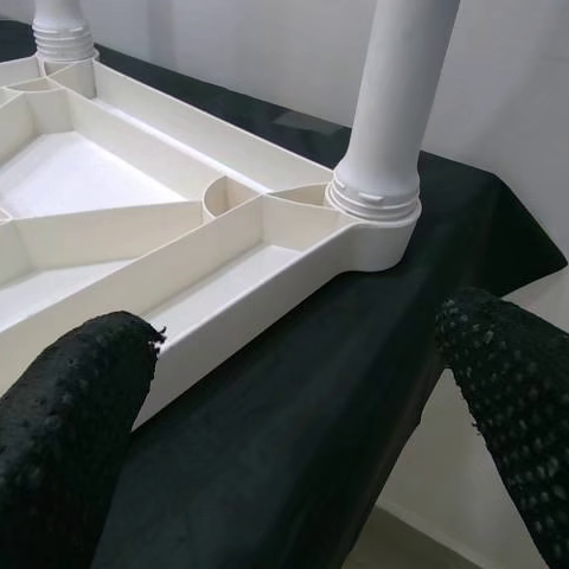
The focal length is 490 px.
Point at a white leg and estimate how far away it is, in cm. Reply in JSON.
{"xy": [59, 26], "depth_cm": 43.3}
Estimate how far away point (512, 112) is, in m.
0.407
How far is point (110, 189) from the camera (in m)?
0.369
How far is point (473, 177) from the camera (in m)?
0.426
